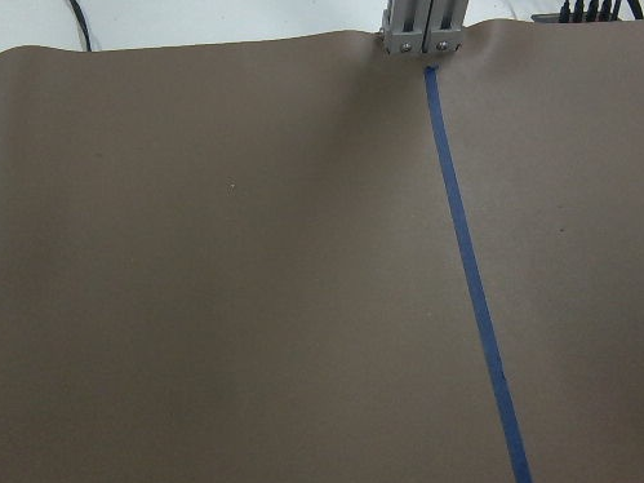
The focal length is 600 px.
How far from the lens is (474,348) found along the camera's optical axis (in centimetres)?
40.6

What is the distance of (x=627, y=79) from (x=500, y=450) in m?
0.341

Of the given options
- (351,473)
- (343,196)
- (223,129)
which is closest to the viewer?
(351,473)

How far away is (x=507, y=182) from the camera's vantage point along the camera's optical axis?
46.7 centimetres

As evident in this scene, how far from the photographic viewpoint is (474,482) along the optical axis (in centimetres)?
36.7

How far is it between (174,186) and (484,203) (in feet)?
0.787

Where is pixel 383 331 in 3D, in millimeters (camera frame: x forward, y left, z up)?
(411, -42, -61)

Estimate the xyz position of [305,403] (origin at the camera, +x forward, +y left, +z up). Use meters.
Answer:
(0.389, 0.011, -0.105)

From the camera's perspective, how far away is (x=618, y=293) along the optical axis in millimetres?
424

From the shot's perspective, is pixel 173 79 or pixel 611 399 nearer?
pixel 611 399

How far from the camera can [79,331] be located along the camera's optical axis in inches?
16.21

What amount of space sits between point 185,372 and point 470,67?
0.347 m

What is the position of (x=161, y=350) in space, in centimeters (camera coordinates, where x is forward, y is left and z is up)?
(40.5, 10.8, -7.4)

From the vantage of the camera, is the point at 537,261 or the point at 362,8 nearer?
the point at 537,261

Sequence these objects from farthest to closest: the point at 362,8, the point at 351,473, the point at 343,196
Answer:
the point at 362,8, the point at 343,196, the point at 351,473

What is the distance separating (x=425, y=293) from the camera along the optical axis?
424 mm

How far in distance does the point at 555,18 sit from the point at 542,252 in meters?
0.355

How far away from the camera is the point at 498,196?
1.515 ft

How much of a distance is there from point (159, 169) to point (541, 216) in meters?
0.298

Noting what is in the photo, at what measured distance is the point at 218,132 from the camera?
491 millimetres

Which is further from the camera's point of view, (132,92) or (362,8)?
(362,8)

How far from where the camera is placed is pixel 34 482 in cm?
36.6
